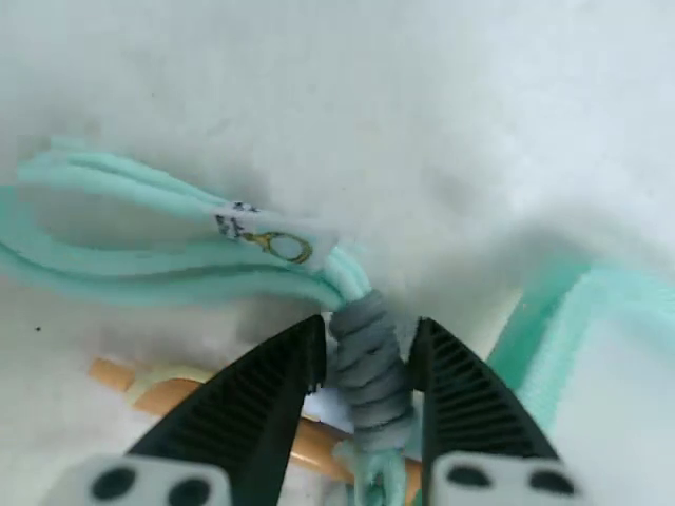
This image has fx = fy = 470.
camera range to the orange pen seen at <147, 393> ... 15 cm
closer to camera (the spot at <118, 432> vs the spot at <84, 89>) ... the spot at <84, 89>
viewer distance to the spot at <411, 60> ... 14 cm
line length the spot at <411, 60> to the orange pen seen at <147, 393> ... 13 cm
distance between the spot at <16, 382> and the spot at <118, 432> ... 3 cm
